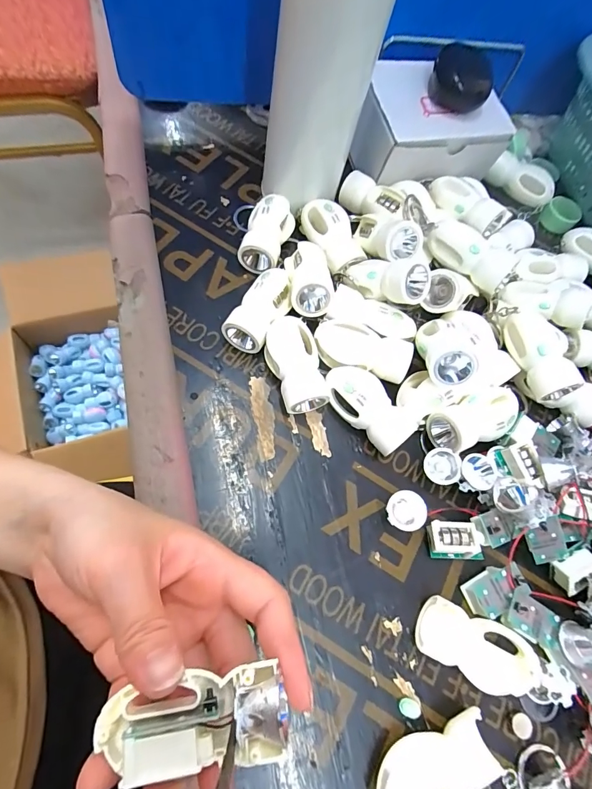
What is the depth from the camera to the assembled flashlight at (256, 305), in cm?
27.6
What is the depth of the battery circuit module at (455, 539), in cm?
23.9
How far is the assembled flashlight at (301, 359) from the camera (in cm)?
26.8
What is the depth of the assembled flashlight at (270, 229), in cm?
30.2
